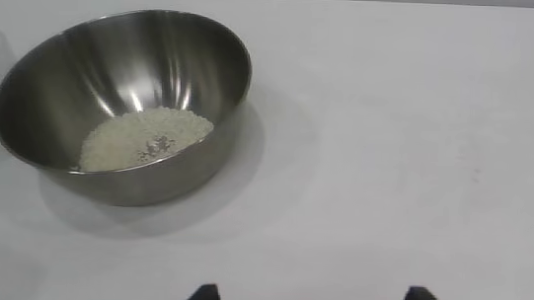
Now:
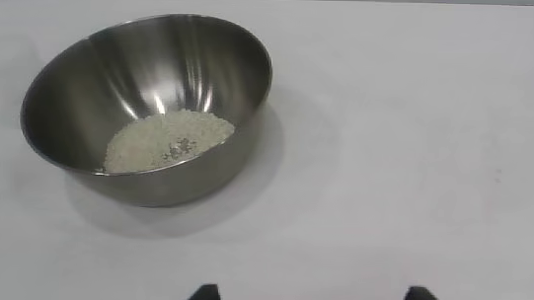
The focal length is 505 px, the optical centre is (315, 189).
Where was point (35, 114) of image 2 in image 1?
[7, 112]
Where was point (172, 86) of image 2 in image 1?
[149, 83]
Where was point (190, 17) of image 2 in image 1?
[167, 13]
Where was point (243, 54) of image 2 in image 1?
[222, 51]
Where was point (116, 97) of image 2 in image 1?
[92, 94]
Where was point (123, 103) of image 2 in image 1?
[99, 100]
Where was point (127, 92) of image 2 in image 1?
[104, 89]
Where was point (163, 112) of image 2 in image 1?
[140, 110]
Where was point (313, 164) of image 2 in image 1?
[293, 162]
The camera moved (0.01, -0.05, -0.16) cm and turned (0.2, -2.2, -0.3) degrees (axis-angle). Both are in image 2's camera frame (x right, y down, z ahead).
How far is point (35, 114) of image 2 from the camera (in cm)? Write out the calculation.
Same point in image 1: (7, 112)
Lens distortion: small
Without the rotation = (7, 112) rotated by (-0.2, 2.2, 0.3) degrees = (34, 114)
Disparity in x = 34 - 35 = -1 px, too small to triangulate
Estimated depth ≈ 41.0 cm
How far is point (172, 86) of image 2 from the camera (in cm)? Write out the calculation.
Same point in image 1: (149, 83)
Lens distortion: small
Without the rotation = (149, 83) rotated by (-0.2, 2.2, 0.3) degrees = (171, 85)
Disparity in x = 171 - 172 = -1 px, too small to triangulate
Estimated depth ≈ 51.6 cm
